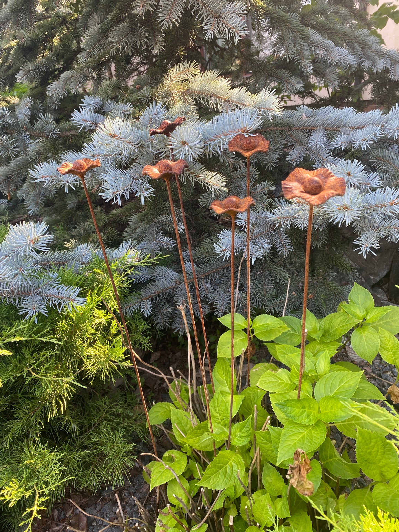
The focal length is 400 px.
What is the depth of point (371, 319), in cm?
105.3
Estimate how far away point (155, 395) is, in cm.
157.0
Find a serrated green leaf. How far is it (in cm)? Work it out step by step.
Position in the image: (300, 439)
Edges: (278, 450), (325, 426)
Size in the image = √((325 − 278)² + (450 − 426)²) = 53 px
Actual size ≈ 10.0 cm
Distance from the camera = focal length × actual size ÷ size in the image = 400 × 10.0 ÷ 53 = 75.5 cm
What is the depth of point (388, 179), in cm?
144.8
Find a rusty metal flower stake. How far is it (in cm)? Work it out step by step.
Position in the image: (82, 171)
Edges: (78, 160), (157, 454)
Size in the image = √((157 − 78)² + (454 − 160)²) = 304 px
Actual size ≈ 57.0 cm
Distance from the camera = focal length × actual size ÷ size in the image = 400 × 57.0 ÷ 304 = 75.0 cm
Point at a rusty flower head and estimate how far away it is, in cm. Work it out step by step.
Position in the image: (312, 185)
Edges: (281, 185), (345, 185)
Size in the image = 345 − 281 = 64 px
Actual size ≈ 9.7 cm
Distance from the camera = focal length × actual size ÷ size in the image = 400 × 9.7 ÷ 64 = 60.6 cm
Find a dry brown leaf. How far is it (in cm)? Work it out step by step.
Position in the image: (300, 473)
Edges: (297, 449), (304, 495)
Size in the image = √((304 − 297)² + (495 − 449)²) = 47 px
Actual size ≈ 8.4 cm
Distance from the camera = focal length × actual size ÷ size in the image = 400 × 8.4 ÷ 47 = 71.5 cm
